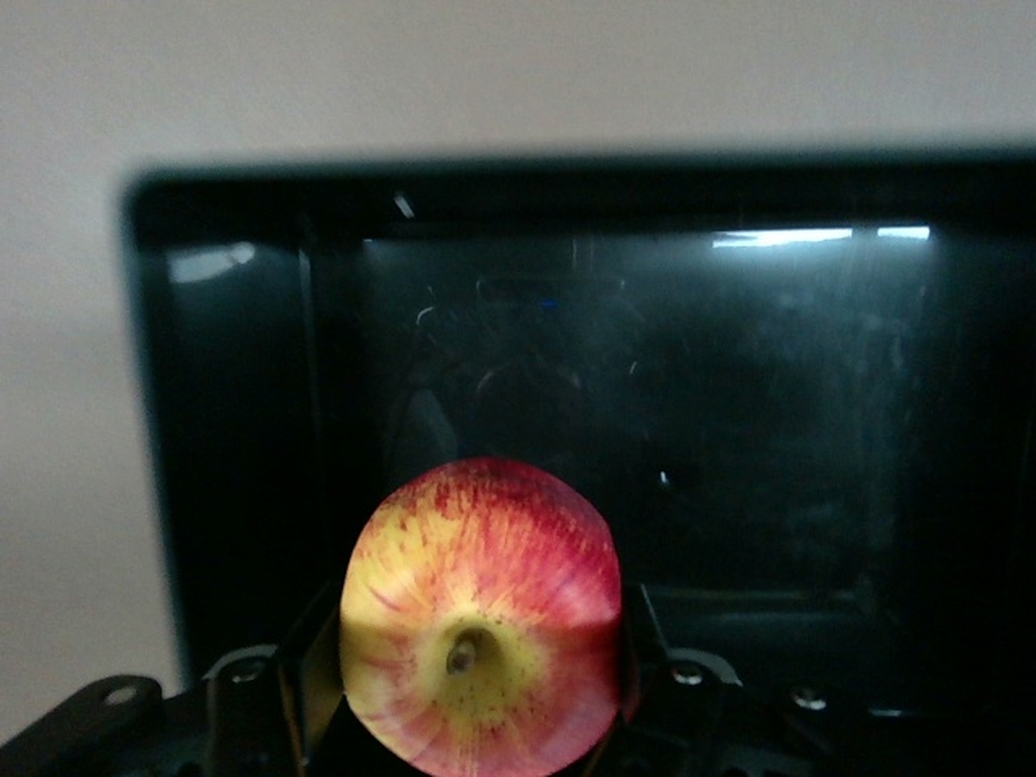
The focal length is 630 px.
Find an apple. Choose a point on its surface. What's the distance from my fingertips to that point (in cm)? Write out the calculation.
Where the fingertips would meet: at (483, 632), depth ≈ 16.4 cm
Apple: at (483, 598), depth ≈ 12.7 cm
Ahead = object depth − fingertip depth = 12.7 − 16.4 = -3.7 cm
Right of the fingertips ≈ 0.2 cm
Down from the fingertips ≈ -2.1 cm
Total distance = √(ahead² + right² + down²) = √((-3.7)² + 0.2² + (-2.1)²) = 4.3 cm
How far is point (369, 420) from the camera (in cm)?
27.2
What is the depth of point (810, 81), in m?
0.237
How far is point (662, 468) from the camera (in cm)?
26.8
